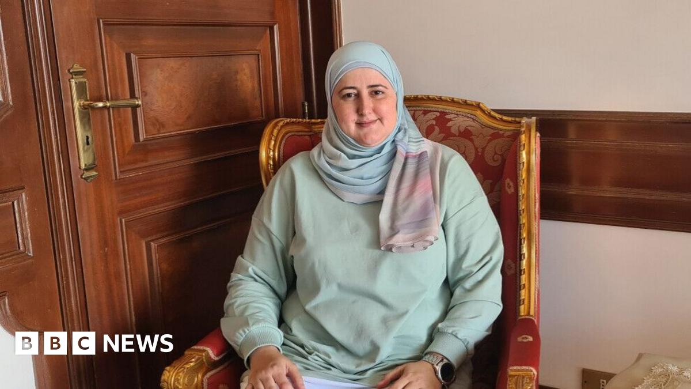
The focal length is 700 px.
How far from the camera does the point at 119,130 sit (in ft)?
5.74

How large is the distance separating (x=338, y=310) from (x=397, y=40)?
38.0 inches

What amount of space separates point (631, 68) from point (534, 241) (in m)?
0.56

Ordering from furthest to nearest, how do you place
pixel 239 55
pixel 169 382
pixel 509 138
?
pixel 239 55 → pixel 509 138 → pixel 169 382

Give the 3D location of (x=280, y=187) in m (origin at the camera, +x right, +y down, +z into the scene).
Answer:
(-0.16, -0.02, 1.69)

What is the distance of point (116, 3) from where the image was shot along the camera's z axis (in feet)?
5.64

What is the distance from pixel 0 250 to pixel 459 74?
130 cm

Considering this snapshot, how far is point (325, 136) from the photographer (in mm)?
1712

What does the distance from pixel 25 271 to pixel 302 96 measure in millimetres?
1089

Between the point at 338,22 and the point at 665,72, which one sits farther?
the point at 338,22

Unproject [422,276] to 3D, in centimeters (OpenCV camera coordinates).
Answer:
(17, 18, 153)

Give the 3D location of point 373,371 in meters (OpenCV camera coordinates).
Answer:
(0.06, 0.38, 1.51)

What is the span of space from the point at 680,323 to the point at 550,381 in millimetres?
427

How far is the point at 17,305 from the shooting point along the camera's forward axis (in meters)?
1.57

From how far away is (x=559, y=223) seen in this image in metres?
1.99

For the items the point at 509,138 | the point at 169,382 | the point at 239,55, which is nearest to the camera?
the point at 169,382

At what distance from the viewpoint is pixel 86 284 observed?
169 centimetres

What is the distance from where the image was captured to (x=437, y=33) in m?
2.07

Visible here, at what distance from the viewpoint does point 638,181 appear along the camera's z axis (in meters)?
1.85

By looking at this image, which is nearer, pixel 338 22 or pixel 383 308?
pixel 383 308

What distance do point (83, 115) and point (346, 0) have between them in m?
0.98

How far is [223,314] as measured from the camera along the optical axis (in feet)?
7.19

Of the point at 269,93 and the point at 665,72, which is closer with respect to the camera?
the point at 665,72
